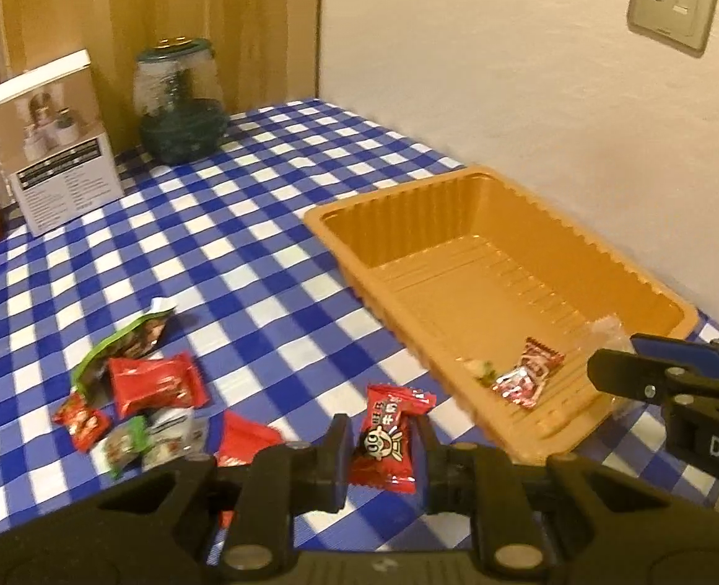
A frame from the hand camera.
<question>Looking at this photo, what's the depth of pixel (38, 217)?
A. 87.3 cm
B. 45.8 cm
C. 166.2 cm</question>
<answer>B</answer>
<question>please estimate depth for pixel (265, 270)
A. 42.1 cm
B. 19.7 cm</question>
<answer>A</answer>
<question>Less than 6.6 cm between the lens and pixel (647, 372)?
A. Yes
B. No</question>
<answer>B</answer>
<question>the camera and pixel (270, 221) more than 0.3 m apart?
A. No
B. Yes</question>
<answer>B</answer>
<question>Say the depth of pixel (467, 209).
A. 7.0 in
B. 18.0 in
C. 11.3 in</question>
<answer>B</answer>
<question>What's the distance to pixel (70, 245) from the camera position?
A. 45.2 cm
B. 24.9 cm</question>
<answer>A</answer>
